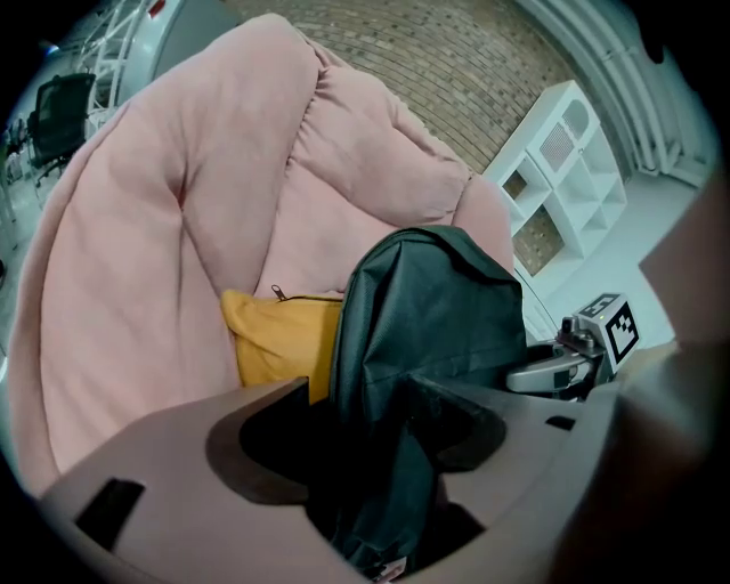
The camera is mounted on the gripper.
Estimate the camera's range to the spot at pixel column 341, row 227.
=> 242mm
Does the camera see the spot at pixel column 436, row 171 from a shorter distance than the spot seen at column 429, row 332? Yes or no?
=> no
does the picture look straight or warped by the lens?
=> warped, with a fisheye look and dark corners
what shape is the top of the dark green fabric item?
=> its top is rounded, like an arch.
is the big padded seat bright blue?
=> no, it's pink
